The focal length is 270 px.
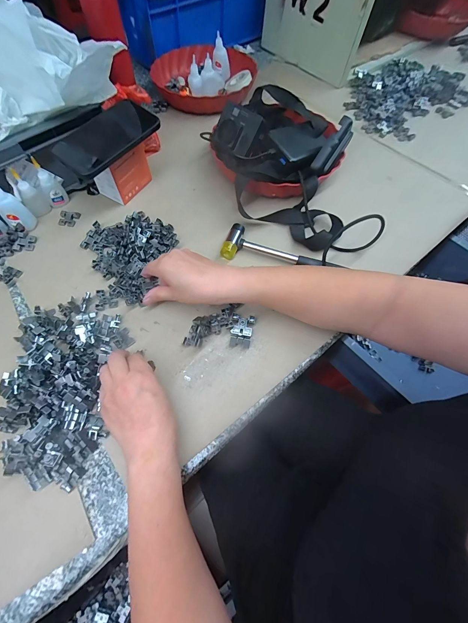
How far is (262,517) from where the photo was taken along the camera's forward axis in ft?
1.295

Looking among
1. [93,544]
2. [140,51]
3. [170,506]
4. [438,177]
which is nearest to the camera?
[170,506]

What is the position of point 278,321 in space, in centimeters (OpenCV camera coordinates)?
(6.2, 1.5, 39.0)

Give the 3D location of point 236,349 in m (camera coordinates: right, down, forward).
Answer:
(0.002, 0.054, 0.373)

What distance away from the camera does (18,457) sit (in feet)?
0.933

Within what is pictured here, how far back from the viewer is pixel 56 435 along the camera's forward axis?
0.305 metres

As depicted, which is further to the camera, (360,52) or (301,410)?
(360,52)

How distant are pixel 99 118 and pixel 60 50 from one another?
0.087 meters

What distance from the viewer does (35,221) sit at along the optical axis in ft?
1.487

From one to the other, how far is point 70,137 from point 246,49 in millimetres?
685

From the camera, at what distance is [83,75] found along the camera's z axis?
37.1 cm

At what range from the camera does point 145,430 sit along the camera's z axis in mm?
265

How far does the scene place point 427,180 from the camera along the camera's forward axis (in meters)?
0.573

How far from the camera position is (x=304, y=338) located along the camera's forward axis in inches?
15.15

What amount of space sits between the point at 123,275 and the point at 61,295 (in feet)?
0.318

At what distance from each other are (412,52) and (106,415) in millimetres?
1189

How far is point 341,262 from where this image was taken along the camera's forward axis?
472 mm

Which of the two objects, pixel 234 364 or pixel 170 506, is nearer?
pixel 170 506

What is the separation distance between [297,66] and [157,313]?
32.69 inches

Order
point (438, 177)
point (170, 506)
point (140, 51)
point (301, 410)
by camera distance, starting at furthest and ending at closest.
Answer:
point (140, 51), point (438, 177), point (301, 410), point (170, 506)

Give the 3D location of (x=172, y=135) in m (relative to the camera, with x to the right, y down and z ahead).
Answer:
(-0.142, -0.397, 0.608)

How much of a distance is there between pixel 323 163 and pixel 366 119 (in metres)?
0.273

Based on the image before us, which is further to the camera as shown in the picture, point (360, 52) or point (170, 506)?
point (360, 52)
